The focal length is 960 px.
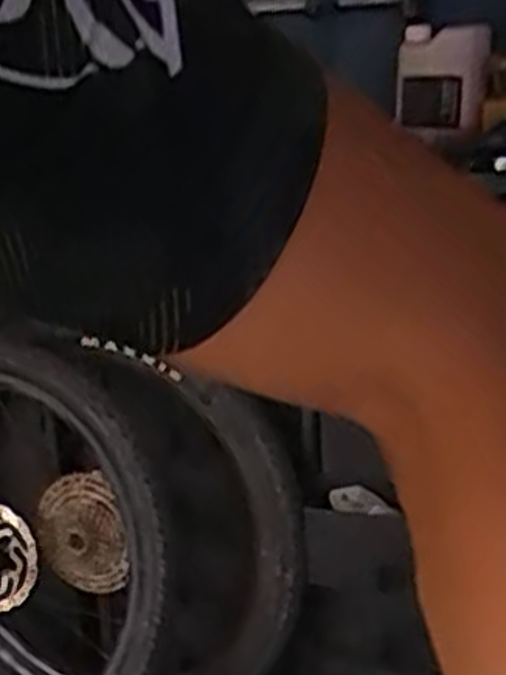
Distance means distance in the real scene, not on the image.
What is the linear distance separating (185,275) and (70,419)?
115.9 cm

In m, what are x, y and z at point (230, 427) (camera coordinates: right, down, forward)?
(-0.032, 0.128, 1.351)

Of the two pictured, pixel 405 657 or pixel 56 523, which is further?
pixel 56 523

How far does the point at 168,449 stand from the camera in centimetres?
142.3

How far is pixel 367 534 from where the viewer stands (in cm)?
132.0

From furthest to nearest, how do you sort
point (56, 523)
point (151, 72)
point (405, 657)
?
point (56, 523)
point (405, 657)
point (151, 72)

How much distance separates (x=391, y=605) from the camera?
4.305ft

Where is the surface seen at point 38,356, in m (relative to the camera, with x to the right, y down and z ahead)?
(-0.321, 0.028, 1.423)

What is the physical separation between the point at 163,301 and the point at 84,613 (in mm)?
1320

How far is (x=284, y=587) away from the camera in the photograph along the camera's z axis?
1.333 metres

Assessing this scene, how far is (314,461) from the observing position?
1.323 m

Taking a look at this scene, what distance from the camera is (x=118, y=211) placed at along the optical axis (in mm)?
220

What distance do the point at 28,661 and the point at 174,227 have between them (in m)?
1.449

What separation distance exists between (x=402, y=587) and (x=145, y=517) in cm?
36.9

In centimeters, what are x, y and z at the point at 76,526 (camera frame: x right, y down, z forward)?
(-27.1, 29.1, 143.9)

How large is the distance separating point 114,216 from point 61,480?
4.214ft

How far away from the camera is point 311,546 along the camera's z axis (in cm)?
133.6

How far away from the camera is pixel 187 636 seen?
151.7cm

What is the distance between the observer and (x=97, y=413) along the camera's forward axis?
1357mm

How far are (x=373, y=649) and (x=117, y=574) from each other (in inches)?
15.46

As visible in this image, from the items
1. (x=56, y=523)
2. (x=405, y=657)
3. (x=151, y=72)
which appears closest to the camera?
(x=151, y=72)
